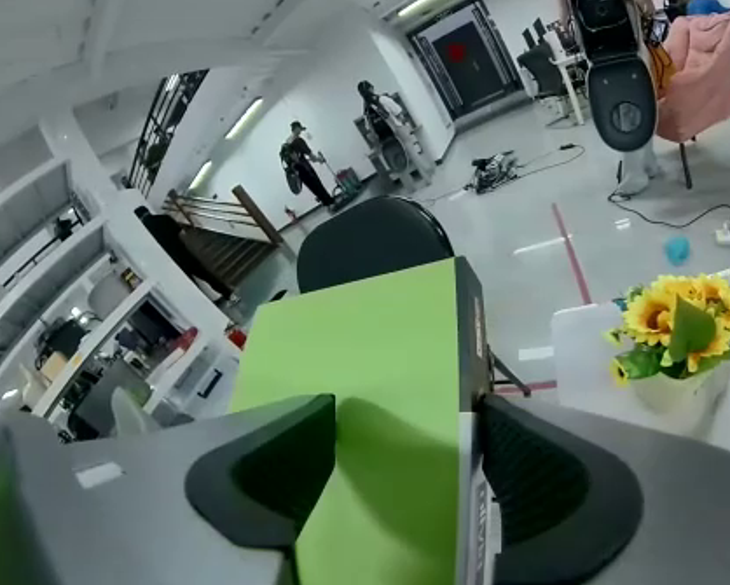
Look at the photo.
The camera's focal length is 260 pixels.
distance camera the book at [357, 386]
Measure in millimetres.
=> Depth: 120mm.
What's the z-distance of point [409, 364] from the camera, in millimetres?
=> 110mm or so.
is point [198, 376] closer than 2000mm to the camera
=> Yes
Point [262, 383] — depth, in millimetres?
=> Approximately 152mm.
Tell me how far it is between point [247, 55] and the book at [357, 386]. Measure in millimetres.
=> Straight line: 3864mm.
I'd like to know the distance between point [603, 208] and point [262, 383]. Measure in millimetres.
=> My estimate is 1713mm.
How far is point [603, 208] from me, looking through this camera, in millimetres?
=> The camera is 1056mm from point [603, 208].
